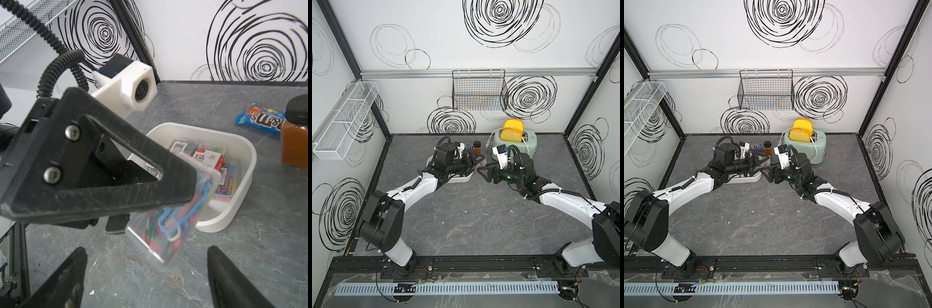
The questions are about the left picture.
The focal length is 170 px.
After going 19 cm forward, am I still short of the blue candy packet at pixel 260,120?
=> yes
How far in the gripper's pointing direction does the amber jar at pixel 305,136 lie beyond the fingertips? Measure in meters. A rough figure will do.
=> 0.15 m
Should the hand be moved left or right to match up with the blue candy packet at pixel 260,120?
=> right
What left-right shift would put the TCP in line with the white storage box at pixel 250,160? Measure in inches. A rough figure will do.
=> right by 6 in
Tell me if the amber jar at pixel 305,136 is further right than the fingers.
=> yes
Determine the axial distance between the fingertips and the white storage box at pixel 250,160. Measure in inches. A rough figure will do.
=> 7 in
